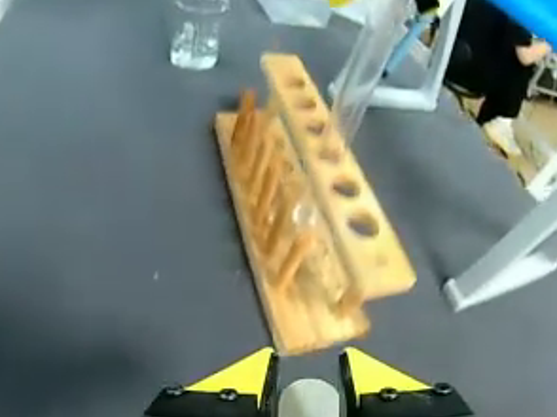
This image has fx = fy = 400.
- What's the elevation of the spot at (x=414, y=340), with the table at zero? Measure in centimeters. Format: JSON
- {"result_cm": 0.0}
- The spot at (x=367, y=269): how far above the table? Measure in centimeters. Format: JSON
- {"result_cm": 8.5}
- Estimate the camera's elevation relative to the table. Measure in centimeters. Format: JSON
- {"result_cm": 25.9}
